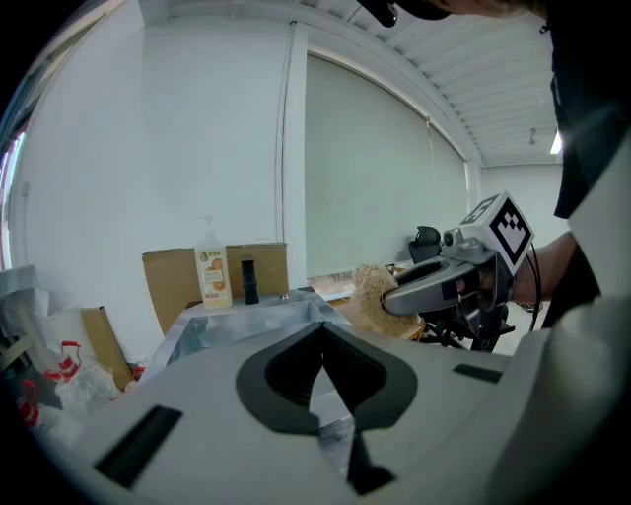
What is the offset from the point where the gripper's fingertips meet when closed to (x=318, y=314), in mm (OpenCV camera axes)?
(-4, 154, 350)

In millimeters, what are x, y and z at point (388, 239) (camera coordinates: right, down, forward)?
(604, -95, 1192)

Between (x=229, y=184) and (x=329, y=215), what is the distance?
60.2 centimetres

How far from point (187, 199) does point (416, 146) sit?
2079 mm

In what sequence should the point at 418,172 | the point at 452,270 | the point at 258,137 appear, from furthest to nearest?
the point at 418,172
the point at 258,137
the point at 452,270

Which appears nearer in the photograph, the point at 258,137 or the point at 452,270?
the point at 452,270

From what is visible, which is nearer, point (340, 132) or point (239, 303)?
point (239, 303)

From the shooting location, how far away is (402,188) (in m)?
1.22

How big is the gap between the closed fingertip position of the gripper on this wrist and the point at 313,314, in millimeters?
431

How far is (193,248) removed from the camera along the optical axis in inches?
19.12

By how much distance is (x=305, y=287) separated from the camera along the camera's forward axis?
660 mm

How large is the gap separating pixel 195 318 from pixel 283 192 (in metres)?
0.57

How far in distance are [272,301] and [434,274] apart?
507 millimetres

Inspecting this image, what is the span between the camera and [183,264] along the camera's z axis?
0.46 meters

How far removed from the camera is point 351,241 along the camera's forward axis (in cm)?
103.0

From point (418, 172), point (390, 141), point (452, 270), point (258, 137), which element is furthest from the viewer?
point (418, 172)

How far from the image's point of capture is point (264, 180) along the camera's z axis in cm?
57.8

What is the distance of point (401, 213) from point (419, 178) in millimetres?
571

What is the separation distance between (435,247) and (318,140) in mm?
1325

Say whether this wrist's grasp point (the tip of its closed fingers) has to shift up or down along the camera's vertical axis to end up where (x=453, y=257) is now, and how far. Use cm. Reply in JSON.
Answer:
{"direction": "up", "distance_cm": 4.4}

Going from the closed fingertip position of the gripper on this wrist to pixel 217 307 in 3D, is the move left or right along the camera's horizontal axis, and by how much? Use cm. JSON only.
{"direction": "left", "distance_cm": 34.7}

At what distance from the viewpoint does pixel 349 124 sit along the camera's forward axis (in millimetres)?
918

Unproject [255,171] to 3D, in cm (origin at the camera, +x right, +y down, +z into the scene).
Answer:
(-26.2, -33.5, 55.9)

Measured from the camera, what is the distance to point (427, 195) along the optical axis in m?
1.43

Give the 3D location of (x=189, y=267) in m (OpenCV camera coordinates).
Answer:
(-0.493, 0.067, 0.468)

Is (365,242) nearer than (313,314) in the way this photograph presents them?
No

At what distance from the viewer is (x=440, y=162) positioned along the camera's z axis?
5.187 feet
